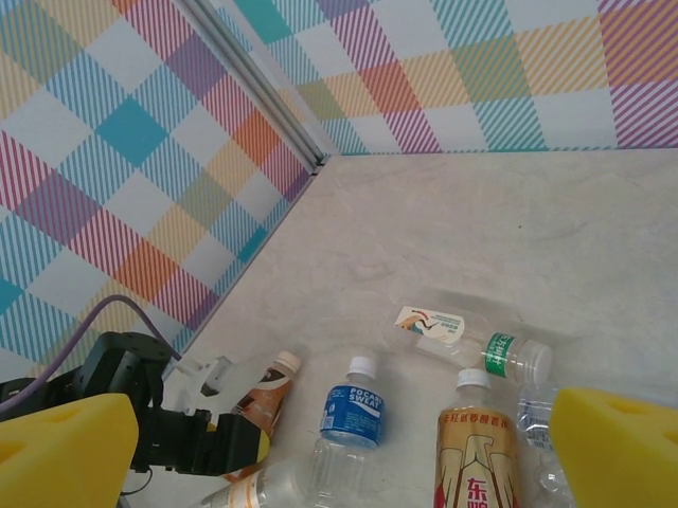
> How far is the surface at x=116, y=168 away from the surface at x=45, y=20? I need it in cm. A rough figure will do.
approx. 23 cm
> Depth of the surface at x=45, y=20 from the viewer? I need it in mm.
approx. 607 mm
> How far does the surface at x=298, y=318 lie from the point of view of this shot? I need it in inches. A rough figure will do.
approx. 25 in
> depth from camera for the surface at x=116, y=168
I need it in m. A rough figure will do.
approx. 0.70 m
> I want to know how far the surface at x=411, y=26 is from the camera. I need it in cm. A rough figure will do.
approx. 55 cm
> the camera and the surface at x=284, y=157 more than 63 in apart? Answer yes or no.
no
